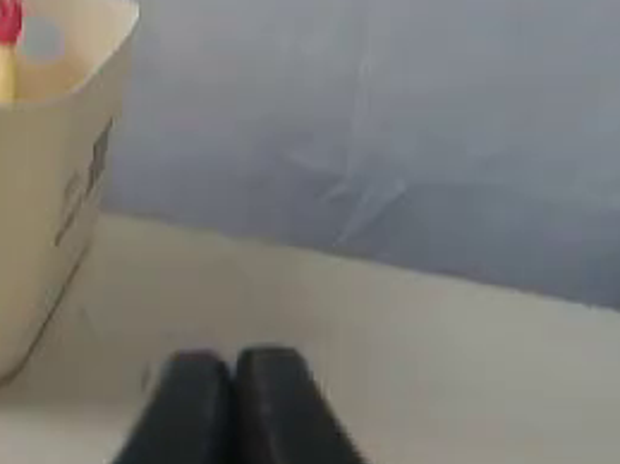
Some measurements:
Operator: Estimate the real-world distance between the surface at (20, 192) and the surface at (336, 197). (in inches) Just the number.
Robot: 15.3
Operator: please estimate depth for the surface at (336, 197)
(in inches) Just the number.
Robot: 33.0
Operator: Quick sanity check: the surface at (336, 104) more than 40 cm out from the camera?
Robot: Yep.
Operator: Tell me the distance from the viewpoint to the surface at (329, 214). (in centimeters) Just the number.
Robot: 84.4
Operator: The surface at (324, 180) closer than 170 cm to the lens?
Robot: Yep.
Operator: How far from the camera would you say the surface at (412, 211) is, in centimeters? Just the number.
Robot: 83.4
